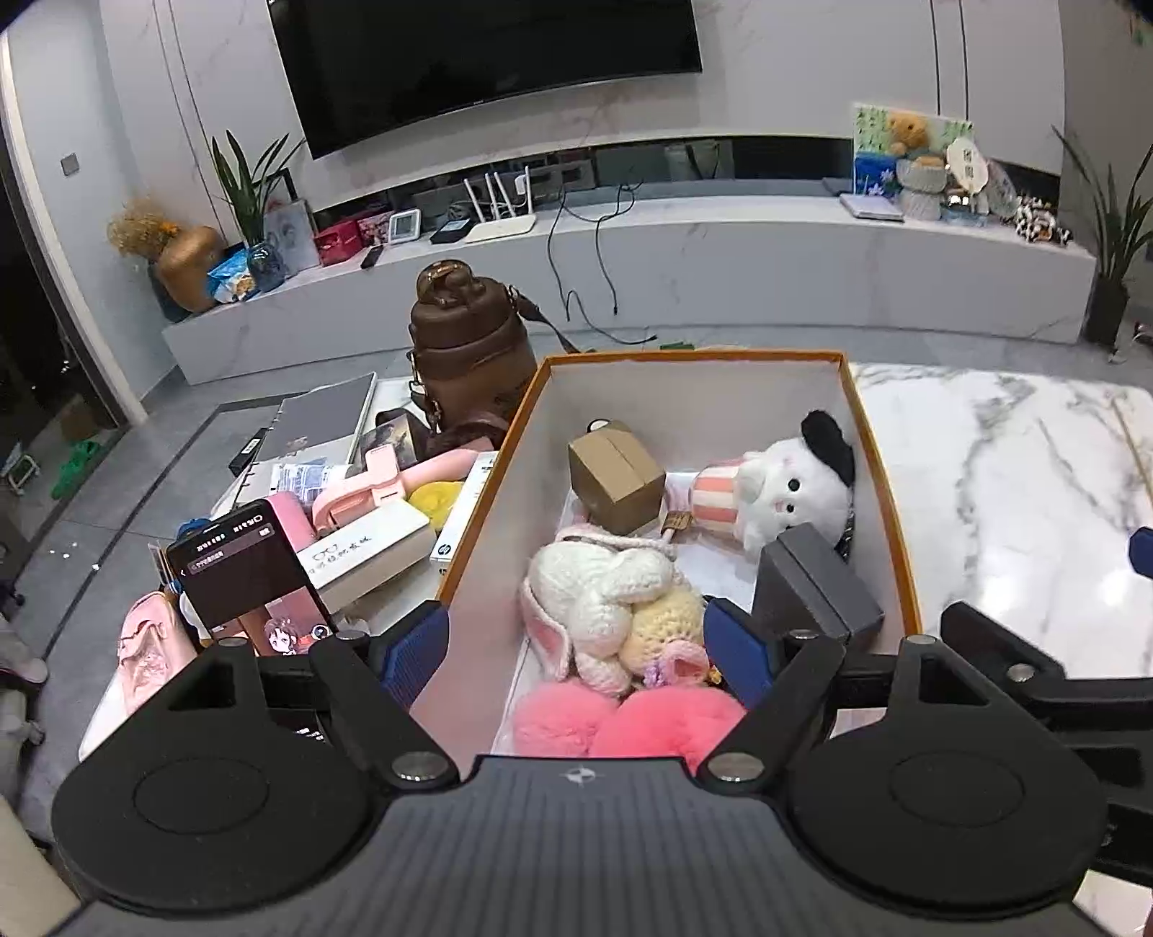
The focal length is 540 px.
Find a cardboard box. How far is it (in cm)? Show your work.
Location: (617, 478)
Opposite edges: (590, 431), (644, 525)
Span in pixels = √((644 − 590)² + (525 − 431)²) = 108 px
Real span ≈ 7.6 cm
Depth = focal length × real span / span in pixels = 540 × 7.6 / 108 = 38.0 cm
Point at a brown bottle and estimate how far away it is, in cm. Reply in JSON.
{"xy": [465, 346], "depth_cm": 43.5}
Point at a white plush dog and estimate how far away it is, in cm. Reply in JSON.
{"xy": [789, 494], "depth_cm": 30.0}
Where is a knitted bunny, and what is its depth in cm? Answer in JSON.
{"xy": [605, 598], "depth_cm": 26.8}
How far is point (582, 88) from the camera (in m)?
1.205
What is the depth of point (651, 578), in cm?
26.6
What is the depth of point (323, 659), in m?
0.085
